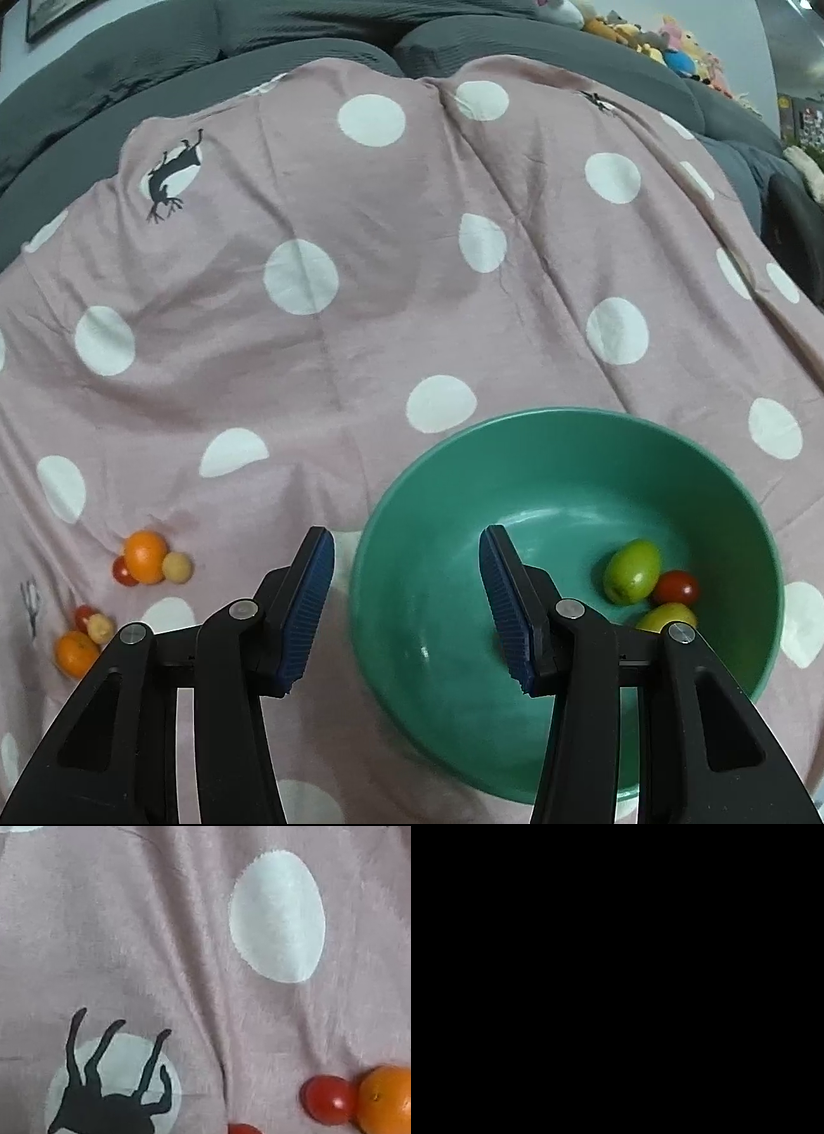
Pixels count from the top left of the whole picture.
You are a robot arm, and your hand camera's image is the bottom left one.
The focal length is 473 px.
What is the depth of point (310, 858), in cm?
25.7
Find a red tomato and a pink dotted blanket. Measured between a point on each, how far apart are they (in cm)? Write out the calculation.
Red tomato: pixel (326, 1099), depth ≈ 26.5 cm
Pink dotted blanket: pixel (185, 891), depth ≈ 22.5 cm
Gap in the image plane ≈ 13.1 cm
Depth gap = 26.5 − 22.5 = 4.0 cm
Distance = √(gap in the image plane² + depth gap²) = √(13.1² + 4.0²) = 13.7 cm
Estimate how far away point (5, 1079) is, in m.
0.203
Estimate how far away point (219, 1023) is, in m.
0.236
